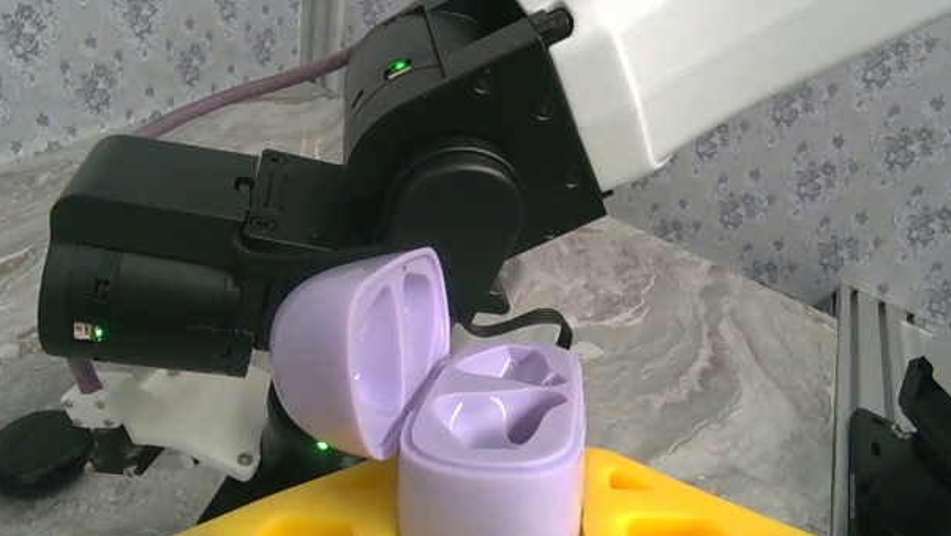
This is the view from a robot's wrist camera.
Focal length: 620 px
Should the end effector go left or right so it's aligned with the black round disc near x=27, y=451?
Left, I think.
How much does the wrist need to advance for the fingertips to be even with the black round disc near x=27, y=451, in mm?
The black round disc near x=27, y=451 is 174 mm ahead.
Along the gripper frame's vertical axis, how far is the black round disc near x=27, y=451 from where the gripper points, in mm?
The gripper's vertical error to the black round disc near x=27, y=451, expressed in its own frame, is 160 mm down.
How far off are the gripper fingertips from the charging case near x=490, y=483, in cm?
The fingertips are 3.5 cm from the charging case near x=490, y=483.
